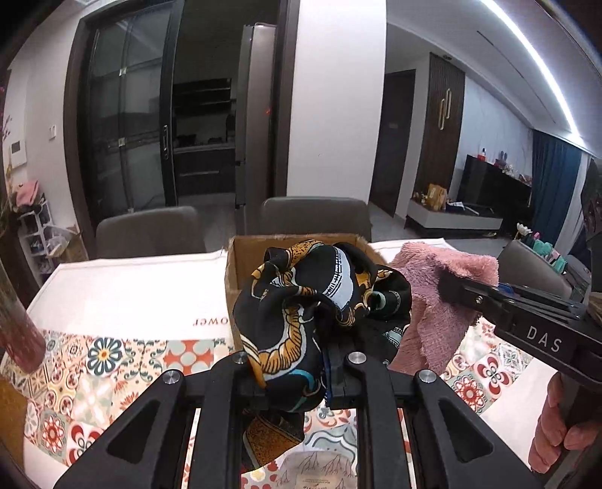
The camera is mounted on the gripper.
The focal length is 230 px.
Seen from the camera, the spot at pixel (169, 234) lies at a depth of 60 centimeters.
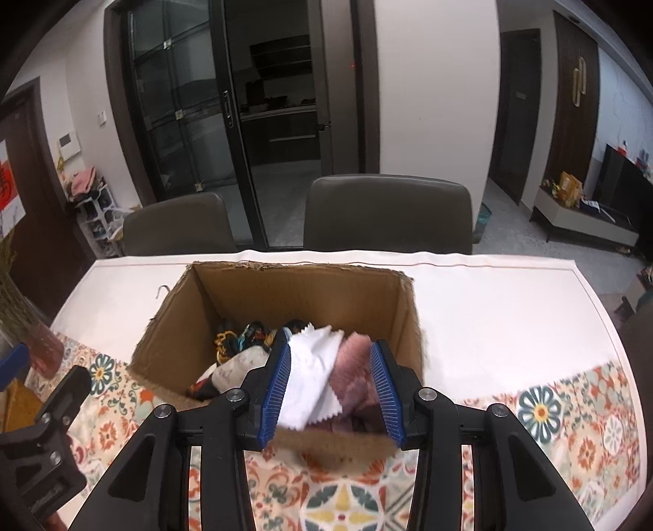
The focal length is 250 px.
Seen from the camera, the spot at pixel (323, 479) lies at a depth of 21 centimeters.
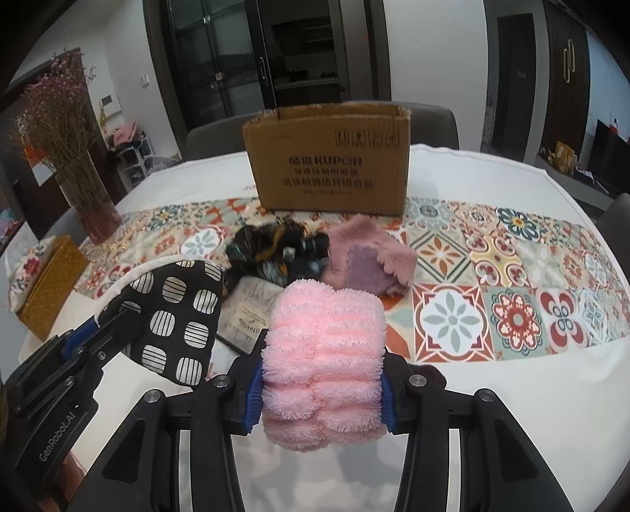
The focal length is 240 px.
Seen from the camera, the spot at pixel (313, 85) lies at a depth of 255 centimeters.
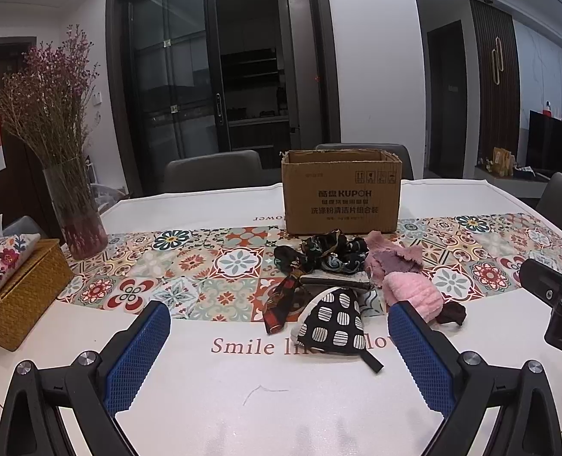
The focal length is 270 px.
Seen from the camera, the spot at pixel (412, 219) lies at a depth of 57 centimeters.
